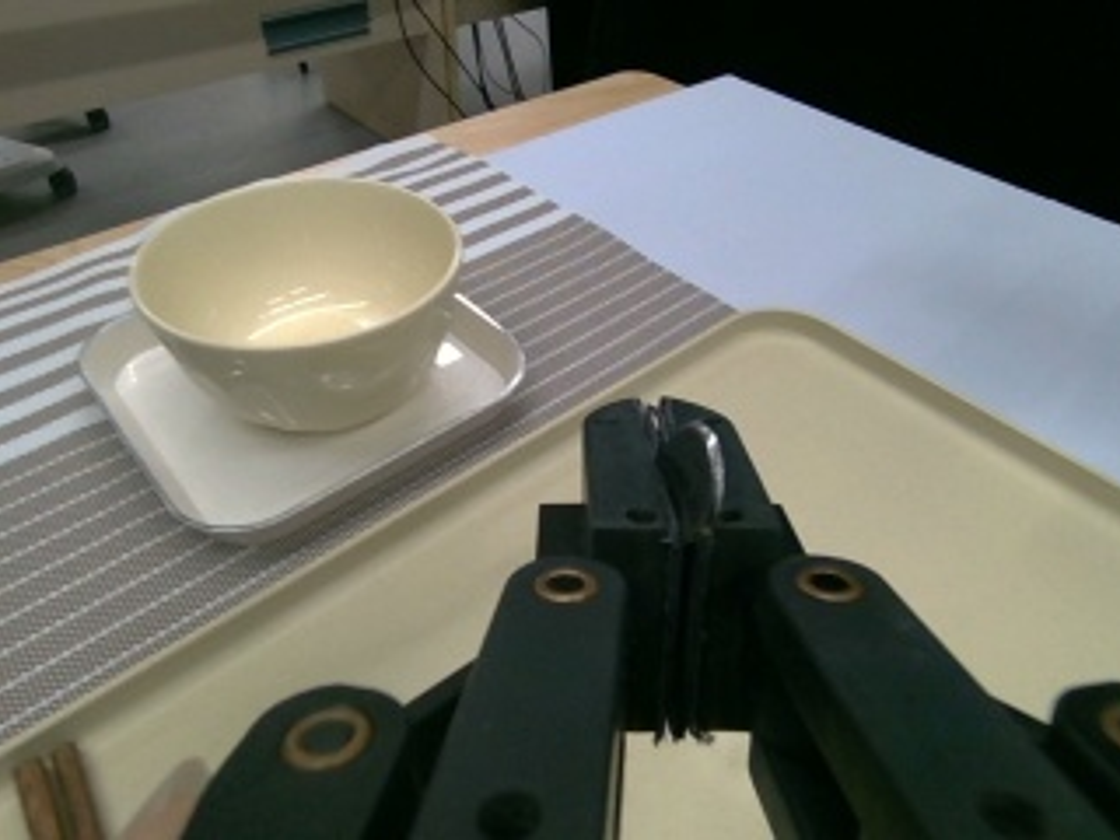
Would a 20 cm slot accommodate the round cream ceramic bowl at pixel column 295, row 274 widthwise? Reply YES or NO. YES
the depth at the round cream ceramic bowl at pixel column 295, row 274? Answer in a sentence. The round cream ceramic bowl at pixel column 295, row 274 appears at a camera distance of 0.333 m.
